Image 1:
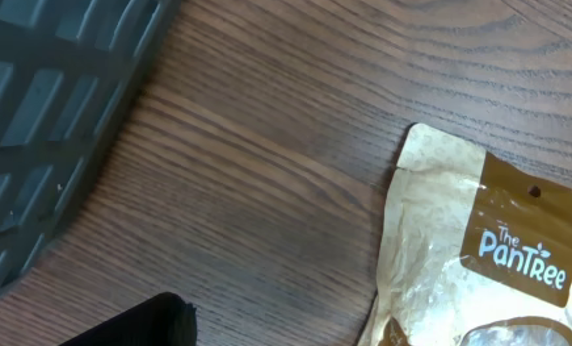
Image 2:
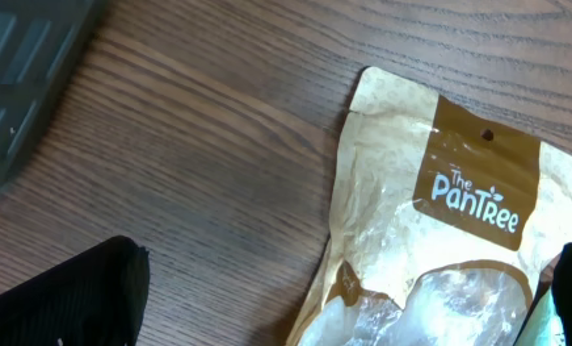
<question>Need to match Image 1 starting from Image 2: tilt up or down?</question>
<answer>up</answer>
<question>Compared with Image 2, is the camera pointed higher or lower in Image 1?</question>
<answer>higher</answer>
